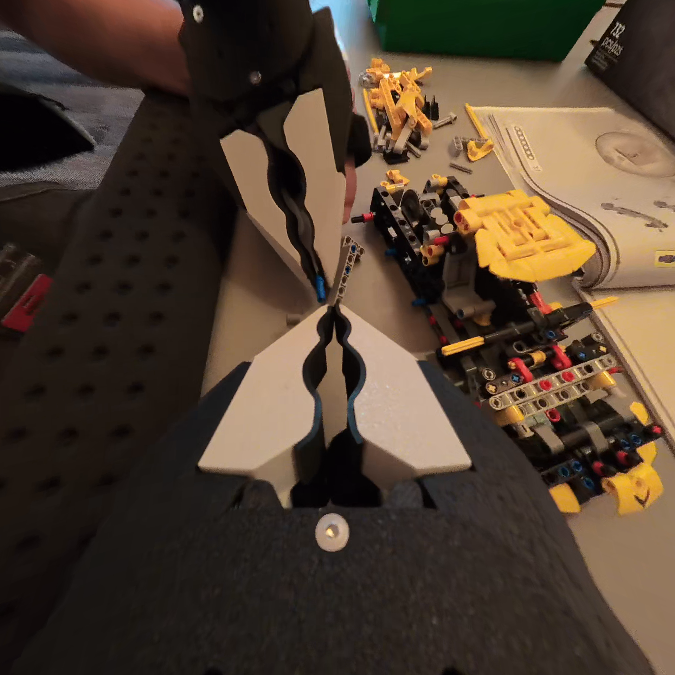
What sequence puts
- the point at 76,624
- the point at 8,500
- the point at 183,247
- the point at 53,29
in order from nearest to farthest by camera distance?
1. the point at 76,624
2. the point at 8,500
3. the point at 183,247
4. the point at 53,29

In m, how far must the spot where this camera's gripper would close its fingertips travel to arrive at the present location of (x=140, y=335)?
0.113

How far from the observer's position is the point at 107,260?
0.597 ft

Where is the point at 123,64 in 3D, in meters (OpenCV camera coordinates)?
(-0.195, -0.249, 0.258)

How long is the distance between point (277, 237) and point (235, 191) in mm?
37

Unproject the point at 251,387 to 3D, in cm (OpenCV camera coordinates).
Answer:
(-2.6, 1.5, 8.5)

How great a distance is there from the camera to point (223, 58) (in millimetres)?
148

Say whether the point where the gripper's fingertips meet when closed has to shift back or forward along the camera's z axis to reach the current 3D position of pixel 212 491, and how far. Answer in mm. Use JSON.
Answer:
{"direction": "back", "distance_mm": 93}

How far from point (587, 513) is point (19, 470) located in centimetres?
28.4

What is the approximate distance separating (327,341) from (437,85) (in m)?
0.411

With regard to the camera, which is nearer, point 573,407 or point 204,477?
point 204,477

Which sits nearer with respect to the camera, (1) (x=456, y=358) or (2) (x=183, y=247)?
(1) (x=456, y=358)

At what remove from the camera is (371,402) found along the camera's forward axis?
80 mm

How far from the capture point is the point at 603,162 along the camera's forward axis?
11.71 inches

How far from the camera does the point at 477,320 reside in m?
0.187

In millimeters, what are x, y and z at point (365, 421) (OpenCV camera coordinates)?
(7, 22, 75)

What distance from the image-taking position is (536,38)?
0.378 m

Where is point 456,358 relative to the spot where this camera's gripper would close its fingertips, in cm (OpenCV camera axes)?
(7.3, 2.8, 1.8)

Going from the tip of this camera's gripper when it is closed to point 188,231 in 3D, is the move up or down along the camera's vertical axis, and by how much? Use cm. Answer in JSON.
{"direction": "up", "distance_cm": 5.9}

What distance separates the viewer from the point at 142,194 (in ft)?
0.686

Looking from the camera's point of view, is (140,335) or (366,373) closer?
(366,373)

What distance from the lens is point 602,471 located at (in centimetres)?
13.7

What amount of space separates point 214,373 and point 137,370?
3.9cm

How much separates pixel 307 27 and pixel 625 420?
25.6 cm

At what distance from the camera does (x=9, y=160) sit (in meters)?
0.381

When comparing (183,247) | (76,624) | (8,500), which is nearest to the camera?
(76,624)

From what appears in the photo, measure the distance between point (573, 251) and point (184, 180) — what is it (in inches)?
10.36
